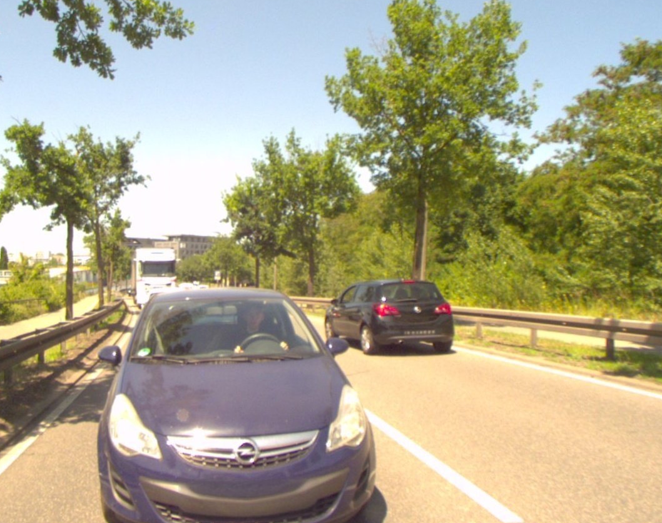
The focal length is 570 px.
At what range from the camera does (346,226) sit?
6245 centimetres

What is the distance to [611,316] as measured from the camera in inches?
728

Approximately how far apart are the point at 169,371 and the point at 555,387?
614 cm

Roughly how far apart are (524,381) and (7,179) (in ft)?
48.2

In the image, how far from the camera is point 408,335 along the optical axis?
10.1m

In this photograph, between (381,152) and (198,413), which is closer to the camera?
(198,413)

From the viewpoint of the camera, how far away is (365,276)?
137ft

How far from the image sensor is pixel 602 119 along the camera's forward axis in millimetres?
26969

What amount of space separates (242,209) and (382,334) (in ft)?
104

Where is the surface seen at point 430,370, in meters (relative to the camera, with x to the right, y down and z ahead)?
(1.56, 1.90, 10.44)

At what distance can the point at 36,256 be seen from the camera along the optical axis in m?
41.3

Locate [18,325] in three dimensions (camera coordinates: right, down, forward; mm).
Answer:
(-11851, 2376, 19356)

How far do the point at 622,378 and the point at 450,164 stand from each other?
960cm

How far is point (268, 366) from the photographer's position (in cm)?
430

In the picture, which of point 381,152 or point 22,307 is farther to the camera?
point 22,307

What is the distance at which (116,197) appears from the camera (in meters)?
27.0

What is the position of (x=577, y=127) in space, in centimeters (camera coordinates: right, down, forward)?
(952, -544, 2652)

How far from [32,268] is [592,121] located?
123ft

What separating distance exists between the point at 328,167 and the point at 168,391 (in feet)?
81.4

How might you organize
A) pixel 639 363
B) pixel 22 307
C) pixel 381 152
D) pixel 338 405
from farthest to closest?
pixel 22 307 → pixel 381 152 → pixel 639 363 → pixel 338 405

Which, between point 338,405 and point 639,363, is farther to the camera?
point 639,363

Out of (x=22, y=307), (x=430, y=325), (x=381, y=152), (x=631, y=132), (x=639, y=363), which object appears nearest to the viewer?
(x=430, y=325)

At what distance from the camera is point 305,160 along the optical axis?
92.8ft
